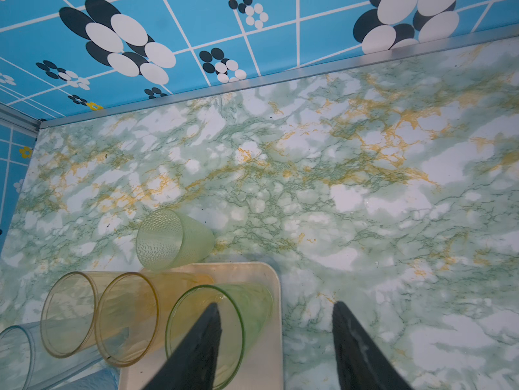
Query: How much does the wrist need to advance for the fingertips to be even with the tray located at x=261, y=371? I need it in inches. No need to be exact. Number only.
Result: 4
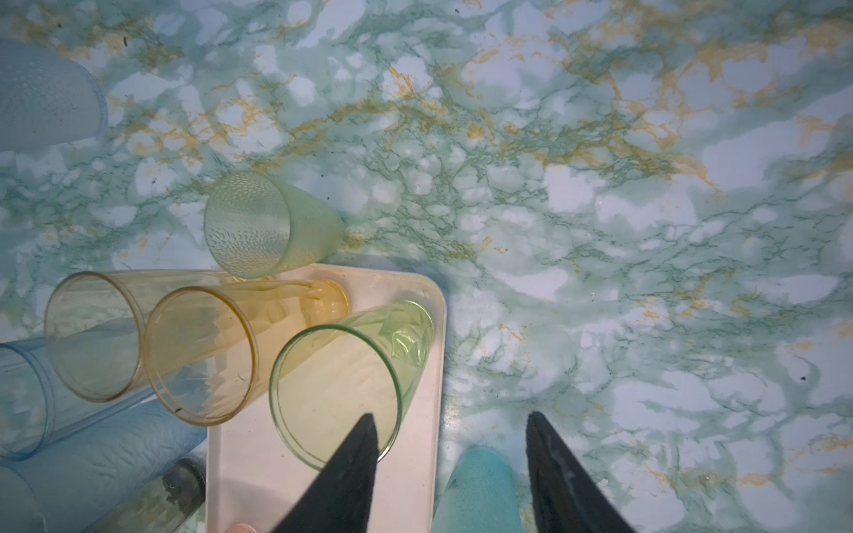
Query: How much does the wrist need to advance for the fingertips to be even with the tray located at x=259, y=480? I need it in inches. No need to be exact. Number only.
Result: 5
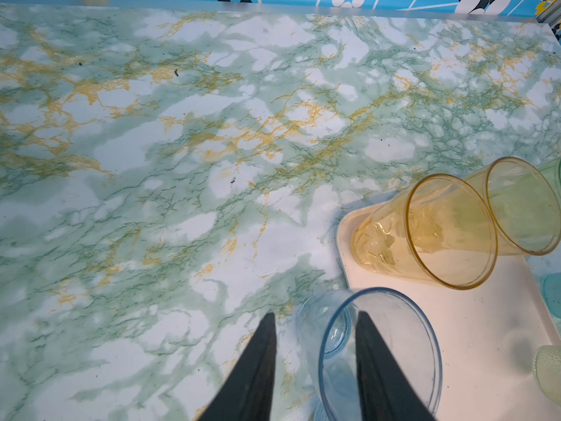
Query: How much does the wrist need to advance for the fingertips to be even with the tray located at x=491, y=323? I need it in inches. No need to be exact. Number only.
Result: 6
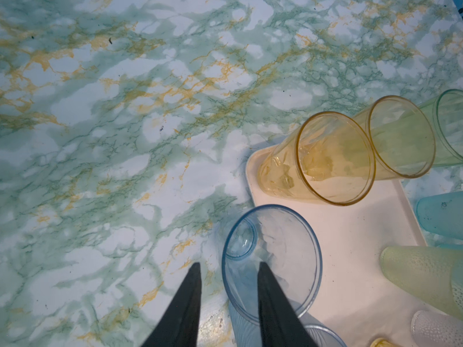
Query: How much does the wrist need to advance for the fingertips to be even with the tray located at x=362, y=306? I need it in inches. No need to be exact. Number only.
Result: 4
